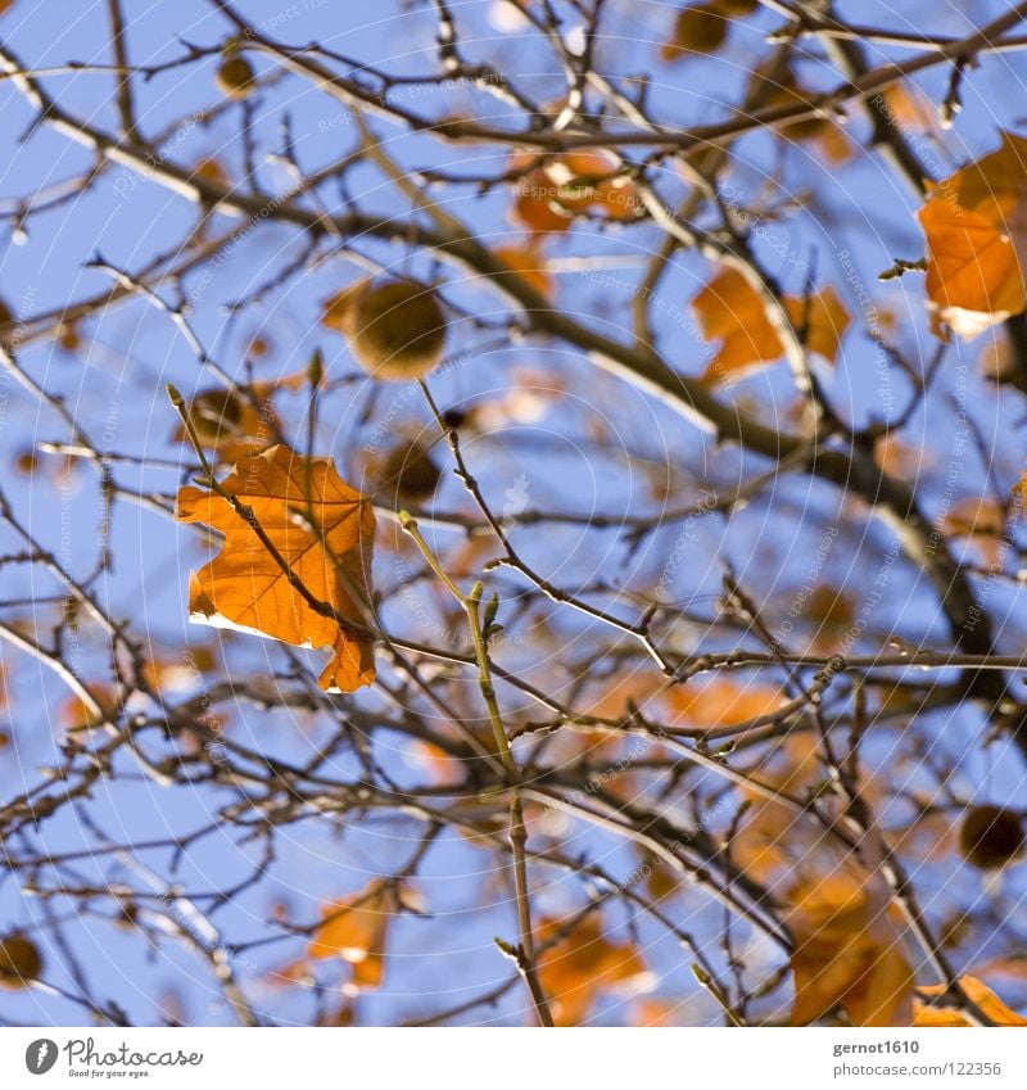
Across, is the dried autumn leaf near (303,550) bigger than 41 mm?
yes
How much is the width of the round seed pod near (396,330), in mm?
About 30 mm across.
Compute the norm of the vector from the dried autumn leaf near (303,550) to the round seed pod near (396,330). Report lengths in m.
The distance is about 0.070 m.
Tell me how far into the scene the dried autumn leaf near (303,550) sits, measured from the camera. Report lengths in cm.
I'd say 41.8 cm.
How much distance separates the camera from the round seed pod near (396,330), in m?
That's 0.440 m.
